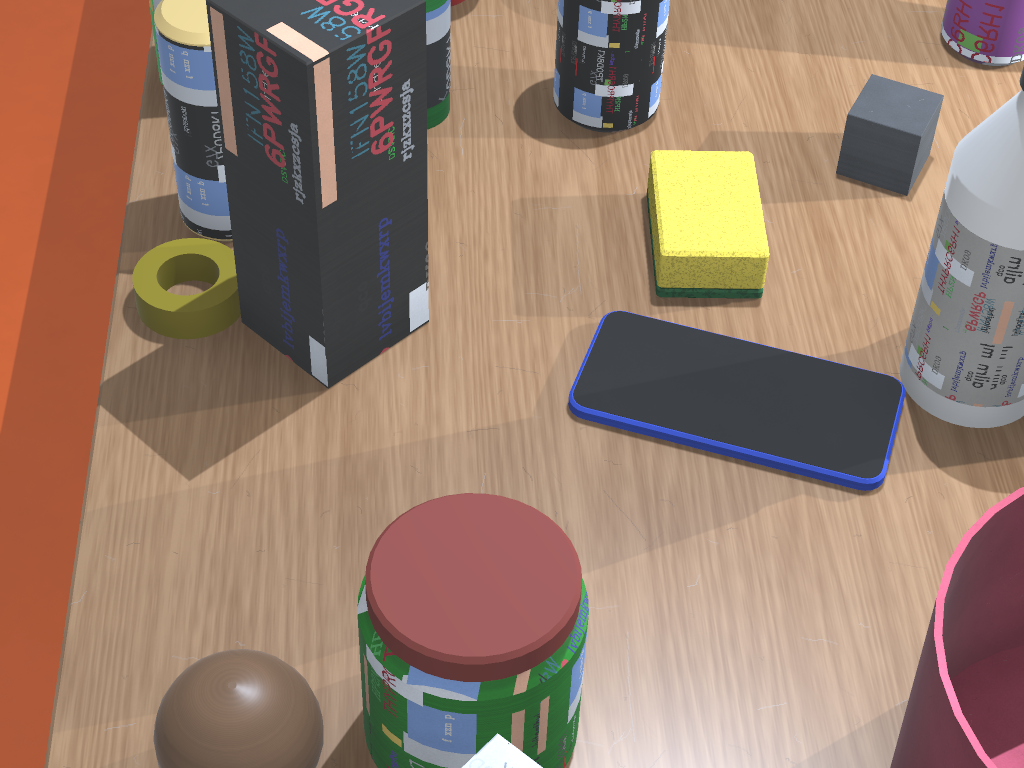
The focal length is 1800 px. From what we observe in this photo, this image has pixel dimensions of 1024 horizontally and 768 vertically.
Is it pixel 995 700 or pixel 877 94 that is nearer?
pixel 995 700

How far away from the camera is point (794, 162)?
103.2cm

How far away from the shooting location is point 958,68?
1.101 m

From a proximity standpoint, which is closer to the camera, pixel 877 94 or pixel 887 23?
pixel 877 94

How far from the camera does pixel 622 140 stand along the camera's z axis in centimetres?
104.3

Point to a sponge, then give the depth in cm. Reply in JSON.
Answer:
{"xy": [706, 225], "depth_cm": 94.3}

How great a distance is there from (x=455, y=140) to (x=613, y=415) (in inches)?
9.36

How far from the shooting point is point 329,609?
80.2 centimetres

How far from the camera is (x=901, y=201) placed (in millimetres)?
1011

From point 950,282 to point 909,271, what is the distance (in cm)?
12.9

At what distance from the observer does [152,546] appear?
824 millimetres

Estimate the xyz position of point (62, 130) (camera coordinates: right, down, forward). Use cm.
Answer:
(-51.8, -29.2, 207.7)

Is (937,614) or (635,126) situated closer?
(937,614)

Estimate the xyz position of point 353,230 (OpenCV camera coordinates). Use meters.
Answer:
(-0.074, -0.072, 0.842)

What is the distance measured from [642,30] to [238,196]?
0.869 ft

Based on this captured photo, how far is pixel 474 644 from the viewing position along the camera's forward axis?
26.03 inches

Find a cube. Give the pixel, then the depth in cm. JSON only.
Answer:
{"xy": [889, 134], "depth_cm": 99.2}

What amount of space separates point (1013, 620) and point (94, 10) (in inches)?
68.46

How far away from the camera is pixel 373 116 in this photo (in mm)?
808
